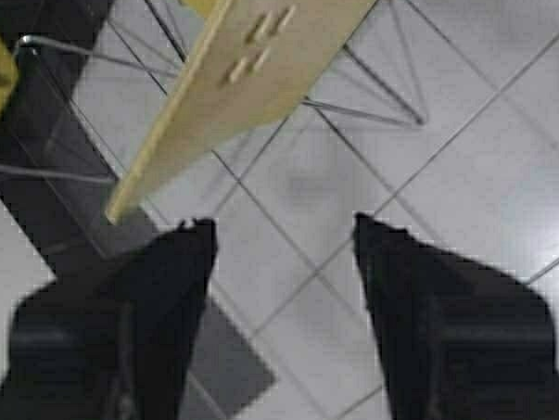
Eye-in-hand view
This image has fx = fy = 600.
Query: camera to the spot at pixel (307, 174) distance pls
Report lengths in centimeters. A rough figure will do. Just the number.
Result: 124
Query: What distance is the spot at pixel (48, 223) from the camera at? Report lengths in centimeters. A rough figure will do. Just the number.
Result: 169
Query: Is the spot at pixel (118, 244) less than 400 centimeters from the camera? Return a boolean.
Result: true
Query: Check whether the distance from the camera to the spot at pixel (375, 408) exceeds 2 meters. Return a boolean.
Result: false
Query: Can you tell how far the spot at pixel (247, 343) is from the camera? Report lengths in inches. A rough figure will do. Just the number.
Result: 58
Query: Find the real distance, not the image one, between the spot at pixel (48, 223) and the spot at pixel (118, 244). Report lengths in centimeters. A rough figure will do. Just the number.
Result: 21
